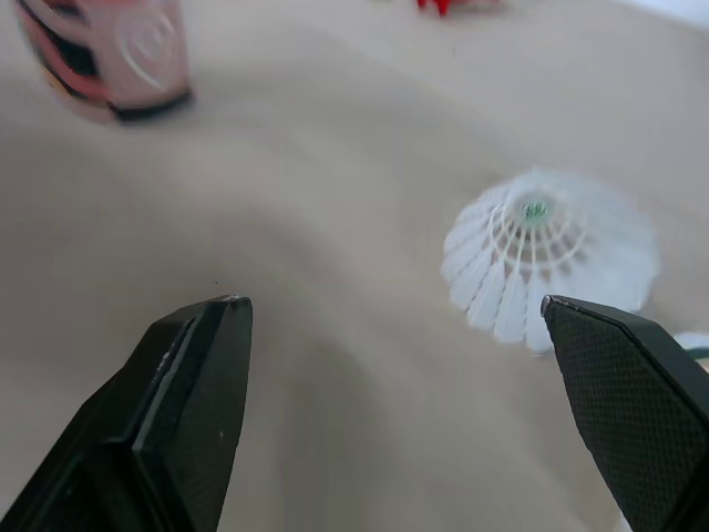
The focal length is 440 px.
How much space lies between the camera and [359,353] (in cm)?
14.0

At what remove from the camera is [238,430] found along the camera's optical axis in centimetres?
8.4

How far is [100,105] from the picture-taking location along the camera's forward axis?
198 mm

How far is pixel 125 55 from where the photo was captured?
0.621 feet

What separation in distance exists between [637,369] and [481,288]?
105 millimetres

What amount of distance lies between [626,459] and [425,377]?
0.071 m

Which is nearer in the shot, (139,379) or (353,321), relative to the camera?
(139,379)

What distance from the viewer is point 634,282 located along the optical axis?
0.615 feet

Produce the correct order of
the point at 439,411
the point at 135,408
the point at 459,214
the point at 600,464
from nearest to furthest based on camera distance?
the point at 135,408 → the point at 600,464 → the point at 439,411 → the point at 459,214

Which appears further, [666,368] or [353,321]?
[353,321]

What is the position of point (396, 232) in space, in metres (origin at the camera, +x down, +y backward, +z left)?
(-0.016, -0.184, -0.016)

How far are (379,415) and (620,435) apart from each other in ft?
0.219

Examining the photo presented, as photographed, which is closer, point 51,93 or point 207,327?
point 207,327

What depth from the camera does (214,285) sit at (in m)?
0.143

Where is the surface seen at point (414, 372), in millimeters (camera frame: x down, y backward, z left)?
(33, -138, -18)

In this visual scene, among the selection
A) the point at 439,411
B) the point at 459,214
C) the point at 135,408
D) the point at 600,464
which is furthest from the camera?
the point at 459,214

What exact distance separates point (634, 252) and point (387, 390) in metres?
0.145

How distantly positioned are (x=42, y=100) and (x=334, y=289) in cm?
18.2

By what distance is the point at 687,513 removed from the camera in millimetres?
59

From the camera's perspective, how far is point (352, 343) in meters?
0.141

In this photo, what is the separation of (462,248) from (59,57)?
0.194 meters

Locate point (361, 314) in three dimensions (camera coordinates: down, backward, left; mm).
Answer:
(15, -151, -1)

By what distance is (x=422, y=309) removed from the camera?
159 millimetres
